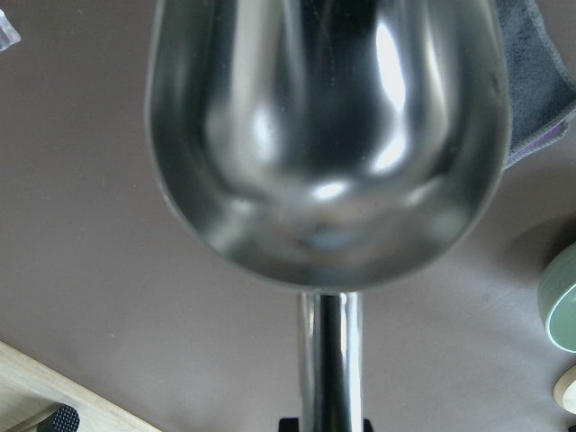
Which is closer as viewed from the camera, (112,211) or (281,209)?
(281,209)

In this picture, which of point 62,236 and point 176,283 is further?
point 176,283

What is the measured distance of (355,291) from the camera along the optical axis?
114 millimetres

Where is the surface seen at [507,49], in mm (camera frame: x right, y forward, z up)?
(144, 274, 109)

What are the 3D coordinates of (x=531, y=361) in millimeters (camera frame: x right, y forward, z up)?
(290, 496, -176)

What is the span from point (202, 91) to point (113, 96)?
18.2 cm

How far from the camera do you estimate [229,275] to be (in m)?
0.384

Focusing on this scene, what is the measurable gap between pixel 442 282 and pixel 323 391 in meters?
0.333

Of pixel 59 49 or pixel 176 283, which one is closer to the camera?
pixel 59 49

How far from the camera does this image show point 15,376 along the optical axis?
16.89 inches

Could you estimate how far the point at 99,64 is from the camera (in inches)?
10.53

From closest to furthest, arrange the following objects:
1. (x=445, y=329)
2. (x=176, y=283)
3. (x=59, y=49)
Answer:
1. (x=59, y=49)
2. (x=176, y=283)
3. (x=445, y=329)

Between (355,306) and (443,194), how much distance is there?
0.157ft

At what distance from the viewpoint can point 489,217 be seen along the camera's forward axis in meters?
0.361

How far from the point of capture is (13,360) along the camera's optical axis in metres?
0.420

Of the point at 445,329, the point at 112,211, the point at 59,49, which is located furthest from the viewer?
the point at 445,329

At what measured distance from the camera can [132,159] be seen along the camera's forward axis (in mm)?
308

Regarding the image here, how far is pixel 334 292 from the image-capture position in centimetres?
10.7

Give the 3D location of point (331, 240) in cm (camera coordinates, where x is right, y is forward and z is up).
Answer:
(1.2, 11.7, -0.7)

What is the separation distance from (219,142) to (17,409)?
1.648 feet

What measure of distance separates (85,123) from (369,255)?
0.250 m

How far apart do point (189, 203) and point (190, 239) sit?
0.239 m

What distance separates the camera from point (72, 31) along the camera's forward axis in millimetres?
255
